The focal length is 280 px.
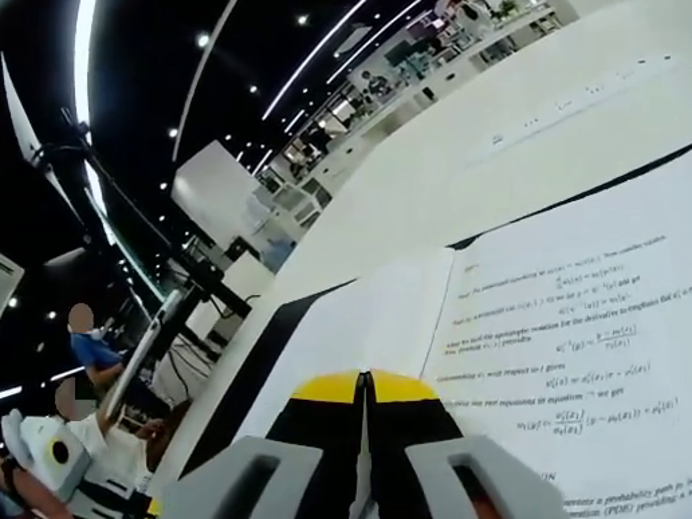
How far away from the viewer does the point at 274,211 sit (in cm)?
343.6

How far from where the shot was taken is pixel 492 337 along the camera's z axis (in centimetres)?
10.4

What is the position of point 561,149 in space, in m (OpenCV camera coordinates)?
(0.161, -0.082, 0.156)

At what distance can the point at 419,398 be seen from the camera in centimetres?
8.4

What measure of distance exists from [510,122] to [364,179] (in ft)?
1.349

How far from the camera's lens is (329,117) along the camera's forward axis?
16.417ft

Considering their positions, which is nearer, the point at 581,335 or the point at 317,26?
the point at 581,335

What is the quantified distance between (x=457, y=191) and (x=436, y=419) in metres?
0.217

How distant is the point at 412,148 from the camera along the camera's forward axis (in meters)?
0.508

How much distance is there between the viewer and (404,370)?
13.3cm

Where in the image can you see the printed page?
(617, 313)

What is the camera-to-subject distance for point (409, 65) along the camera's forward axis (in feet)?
14.272

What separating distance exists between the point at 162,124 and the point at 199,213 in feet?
5.427

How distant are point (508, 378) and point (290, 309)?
30.4 centimetres

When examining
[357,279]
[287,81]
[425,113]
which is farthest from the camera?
[287,81]

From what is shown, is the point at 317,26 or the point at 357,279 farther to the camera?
the point at 317,26

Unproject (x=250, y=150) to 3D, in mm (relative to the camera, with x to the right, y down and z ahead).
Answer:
(-1938, -2152, 5155)

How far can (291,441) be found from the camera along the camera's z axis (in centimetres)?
6.3
